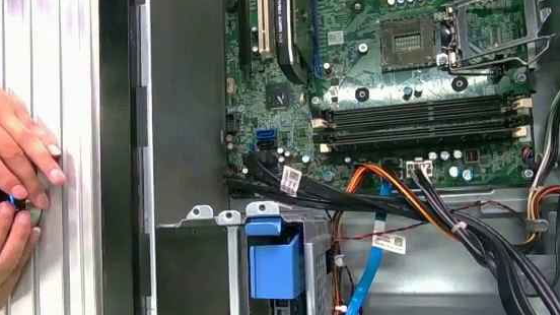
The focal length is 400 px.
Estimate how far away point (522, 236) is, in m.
0.301
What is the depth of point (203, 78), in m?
0.310
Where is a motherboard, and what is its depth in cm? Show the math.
Location: (356, 65)
Edge pixels: (227, 69), (530, 69)
Apparent size = 530 − 227 = 303 px
Real size ≈ 24.6 cm
Distance from the camera = focal length × real size / apparent size = 400 × 24.6 / 303 = 32.5 cm
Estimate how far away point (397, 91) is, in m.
0.325
